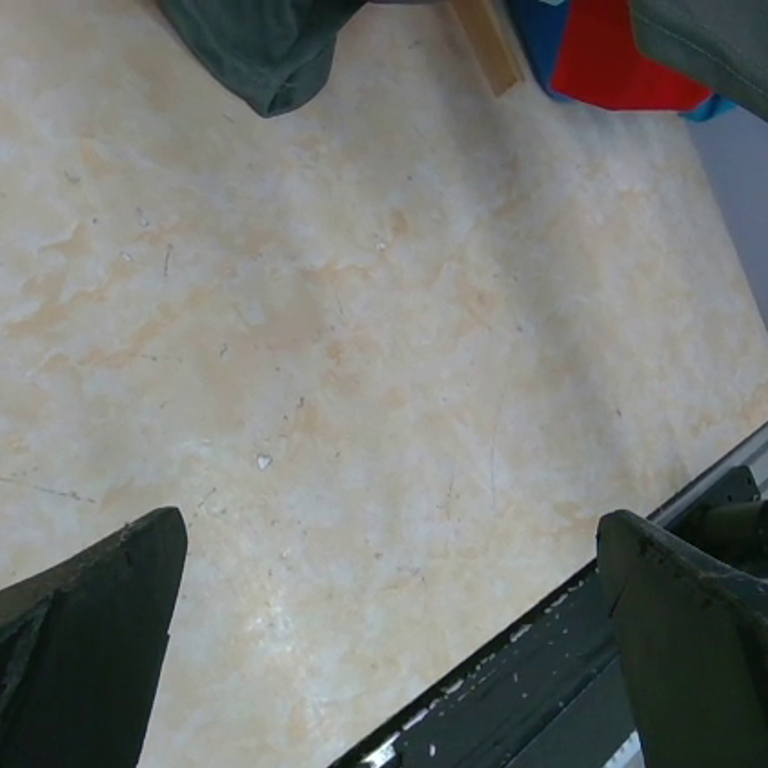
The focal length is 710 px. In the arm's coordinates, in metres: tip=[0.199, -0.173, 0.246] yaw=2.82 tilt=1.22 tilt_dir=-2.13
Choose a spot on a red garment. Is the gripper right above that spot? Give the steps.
Red garment: at (603, 71)
Going straight down, the gripper lands at: (136, 595)
Error right in the image ~ 0.151 m
Error up in the image ~ 0.237 m
Image right, in the arm's axes = (cos(yaw), sin(yaw)) = (cos(2.82), sin(2.82)) = (-0.949, 0.316)
Image up, in the arm's axes = (-sin(yaw), cos(yaw)) = (-0.316, -0.949)
Move = error right * image right + error up * image up = 0.151 * (-0.949, 0.316) + 0.237 * (-0.316, -0.949) = (-0.218, -0.177) m
Target = tip + move = (0.199, -0.173) + (-0.218, -0.177) = (-0.019, -0.350) m
Length of the move = sqrt((-0.218)**2 + (-0.177)**2) = 0.281 m
Lined up (within 0.02 m)? 0.281 >= 0.02, so no
